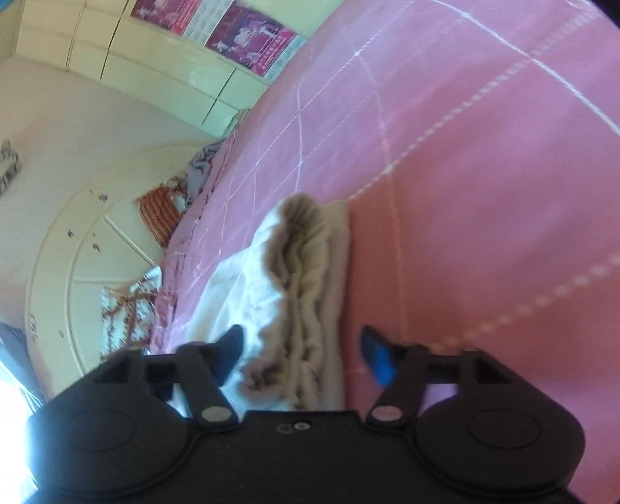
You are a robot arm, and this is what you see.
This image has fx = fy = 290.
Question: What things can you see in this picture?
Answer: I can see a pink sheet with white lines, a folded pale cloth, a cream headboard, some patterned cushions or fabric, tiled panels with pink posters, and the black gripper.

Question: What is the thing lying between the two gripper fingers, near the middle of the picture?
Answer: A folded, pale cloth

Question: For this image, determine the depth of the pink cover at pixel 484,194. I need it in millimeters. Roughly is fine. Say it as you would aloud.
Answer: One hundred thirty-five millimetres

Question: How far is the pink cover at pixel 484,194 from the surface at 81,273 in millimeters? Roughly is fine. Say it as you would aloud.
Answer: One thousand four hundred twenty-nine millimetres

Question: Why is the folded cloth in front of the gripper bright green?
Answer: The folded cloth isn't green; it is a pale, whitish cream colour.

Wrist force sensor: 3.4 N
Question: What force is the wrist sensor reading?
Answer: 3.4 N

